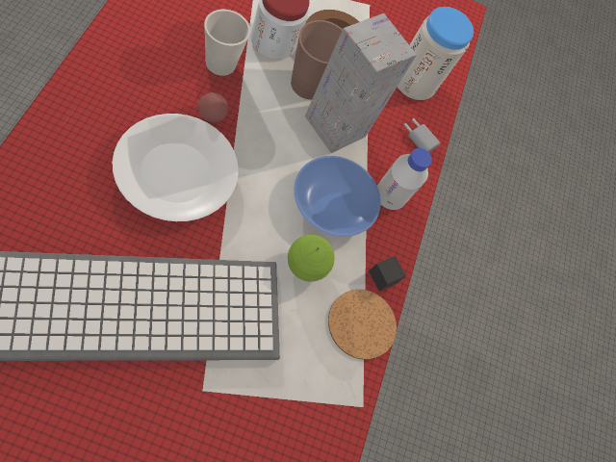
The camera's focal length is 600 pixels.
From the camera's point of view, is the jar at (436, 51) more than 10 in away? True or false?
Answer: true
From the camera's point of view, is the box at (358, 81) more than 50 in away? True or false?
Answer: false
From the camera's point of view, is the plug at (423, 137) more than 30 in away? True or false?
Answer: true
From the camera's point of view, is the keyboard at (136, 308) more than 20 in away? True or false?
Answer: true
